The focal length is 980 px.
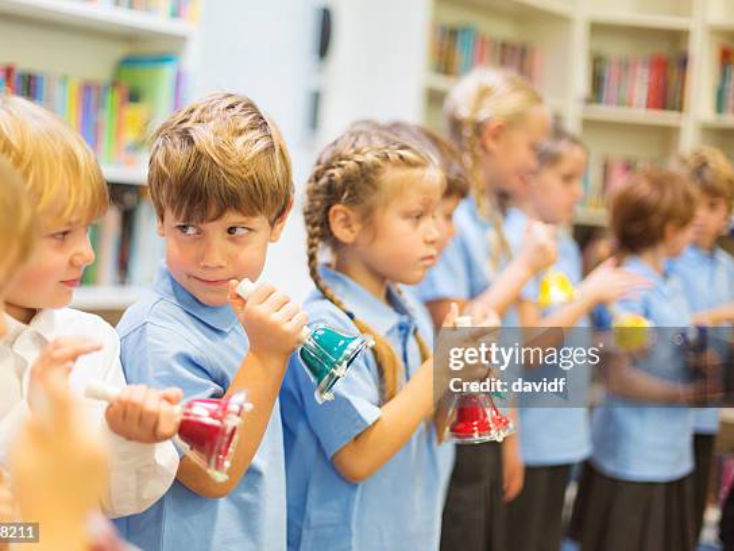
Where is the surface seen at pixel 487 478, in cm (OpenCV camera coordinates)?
(28, 47, 226)

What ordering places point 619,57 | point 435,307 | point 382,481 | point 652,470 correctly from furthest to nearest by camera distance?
1. point 619,57
2. point 652,470
3. point 435,307
4. point 382,481

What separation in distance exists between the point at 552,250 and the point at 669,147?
2761 mm

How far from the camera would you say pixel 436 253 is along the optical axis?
1.67m

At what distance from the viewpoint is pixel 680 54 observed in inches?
175

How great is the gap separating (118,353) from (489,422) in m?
0.57

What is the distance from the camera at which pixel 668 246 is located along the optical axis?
2818 millimetres

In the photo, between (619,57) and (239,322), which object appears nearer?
(239,322)

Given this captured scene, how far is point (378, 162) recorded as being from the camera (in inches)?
63.5

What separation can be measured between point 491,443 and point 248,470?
1.04 m

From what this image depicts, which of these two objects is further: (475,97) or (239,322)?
(475,97)

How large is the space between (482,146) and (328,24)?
5.12 feet

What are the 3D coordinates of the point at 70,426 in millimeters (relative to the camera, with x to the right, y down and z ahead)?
(-227, 115, 748)

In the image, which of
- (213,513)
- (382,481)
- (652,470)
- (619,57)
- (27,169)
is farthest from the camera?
(619,57)

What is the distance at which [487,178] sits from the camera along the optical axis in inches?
99.8

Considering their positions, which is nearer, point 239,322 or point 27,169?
point 27,169

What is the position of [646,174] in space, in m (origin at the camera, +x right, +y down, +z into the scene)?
(0.83, -0.30, 2.91)

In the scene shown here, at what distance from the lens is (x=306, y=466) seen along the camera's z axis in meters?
1.50

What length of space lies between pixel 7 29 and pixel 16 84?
0.23 metres

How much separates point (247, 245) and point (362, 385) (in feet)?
1.04

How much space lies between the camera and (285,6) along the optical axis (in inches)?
150

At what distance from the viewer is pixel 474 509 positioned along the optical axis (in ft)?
7.30

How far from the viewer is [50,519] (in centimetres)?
75
